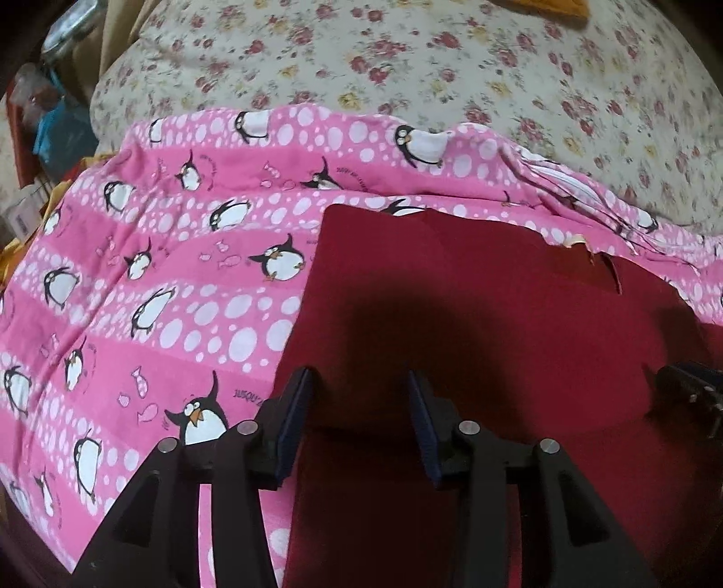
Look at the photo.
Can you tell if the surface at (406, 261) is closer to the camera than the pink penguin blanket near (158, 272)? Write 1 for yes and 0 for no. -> 1
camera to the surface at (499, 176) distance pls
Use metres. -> roughly 0.23 metres
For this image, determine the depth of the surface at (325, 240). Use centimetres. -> roughly 17 centimetres
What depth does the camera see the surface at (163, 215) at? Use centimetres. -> roughly 26 centimetres
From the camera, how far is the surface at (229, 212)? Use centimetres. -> roughly 28 centimetres
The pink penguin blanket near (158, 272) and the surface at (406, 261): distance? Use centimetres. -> roughly 24 centimetres
